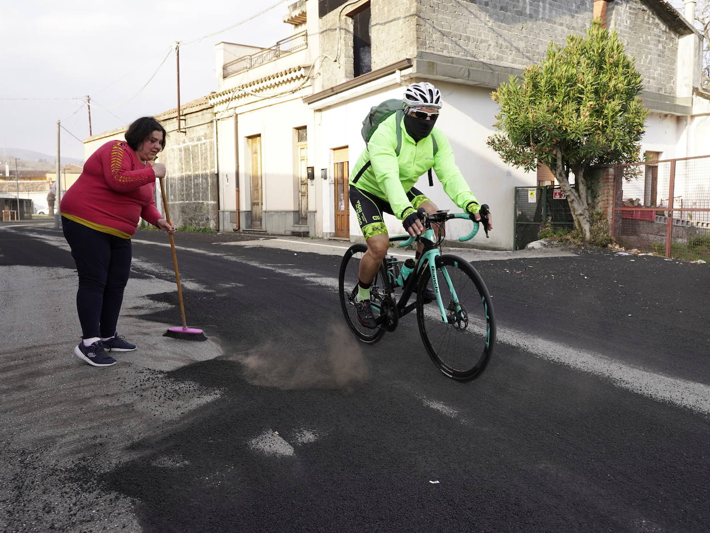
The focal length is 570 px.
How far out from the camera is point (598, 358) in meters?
4.63

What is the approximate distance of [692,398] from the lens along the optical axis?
368 cm

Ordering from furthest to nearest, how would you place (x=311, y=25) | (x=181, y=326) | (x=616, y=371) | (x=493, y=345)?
(x=311, y=25) > (x=181, y=326) > (x=616, y=371) > (x=493, y=345)

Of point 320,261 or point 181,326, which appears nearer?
point 181,326

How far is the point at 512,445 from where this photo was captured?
295cm

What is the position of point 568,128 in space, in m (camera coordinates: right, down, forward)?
(4.50, -2.90, 12.17)

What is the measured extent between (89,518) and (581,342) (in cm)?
423

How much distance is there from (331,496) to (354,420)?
819 mm

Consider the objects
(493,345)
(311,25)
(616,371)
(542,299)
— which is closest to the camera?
(493,345)

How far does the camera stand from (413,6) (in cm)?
1488

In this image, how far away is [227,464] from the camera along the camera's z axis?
2722 millimetres

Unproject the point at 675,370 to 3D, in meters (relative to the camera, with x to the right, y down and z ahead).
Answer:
(2.38, 0.78, 4.32)

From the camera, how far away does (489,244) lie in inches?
644

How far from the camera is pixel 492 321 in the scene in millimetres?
3592

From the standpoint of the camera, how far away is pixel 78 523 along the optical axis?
2222 millimetres

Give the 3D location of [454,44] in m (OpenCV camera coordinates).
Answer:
(2.72, -6.08, 15.78)

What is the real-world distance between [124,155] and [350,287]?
2217 mm

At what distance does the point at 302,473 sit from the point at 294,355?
1926 millimetres

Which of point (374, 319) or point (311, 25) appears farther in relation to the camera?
point (311, 25)

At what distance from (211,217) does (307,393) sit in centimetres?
2410

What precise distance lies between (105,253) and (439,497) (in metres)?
3.08

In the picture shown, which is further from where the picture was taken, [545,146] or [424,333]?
[545,146]

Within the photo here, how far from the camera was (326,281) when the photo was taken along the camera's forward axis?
827 cm
